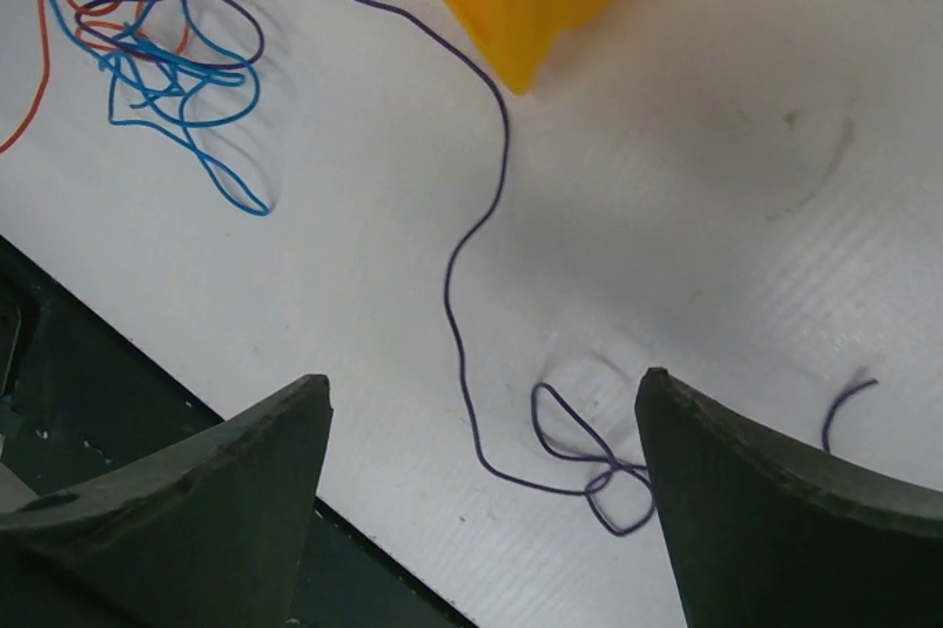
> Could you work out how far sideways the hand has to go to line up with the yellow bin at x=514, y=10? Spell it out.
Right one centimetre.
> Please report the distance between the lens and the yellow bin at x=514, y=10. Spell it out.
Fifteen centimetres.
